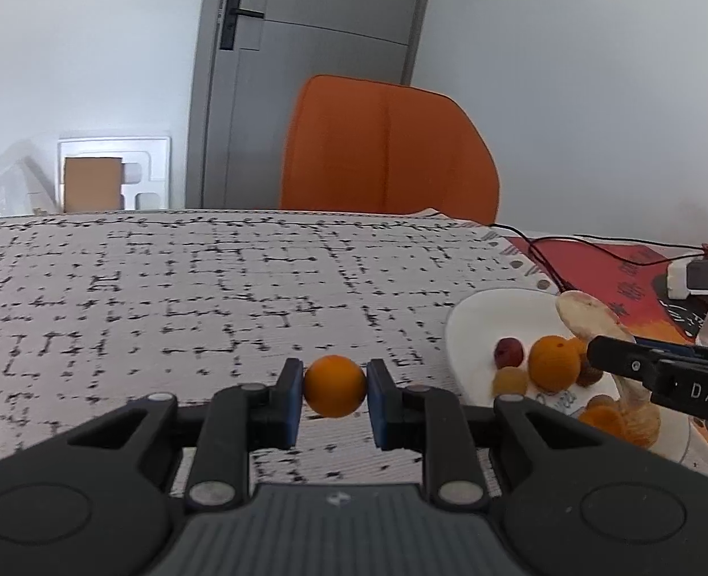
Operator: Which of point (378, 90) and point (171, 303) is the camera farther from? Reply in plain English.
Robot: From the camera's viewpoint, the farther of point (378, 90) and point (171, 303) is point (378, 90).
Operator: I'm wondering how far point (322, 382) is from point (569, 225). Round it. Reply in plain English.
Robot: The direct distance between point (569, 225) and point (322, 382) works out to 105cm.
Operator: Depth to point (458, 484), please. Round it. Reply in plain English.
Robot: In camera coordinates, point (458, 484) has a depth of 6cm.
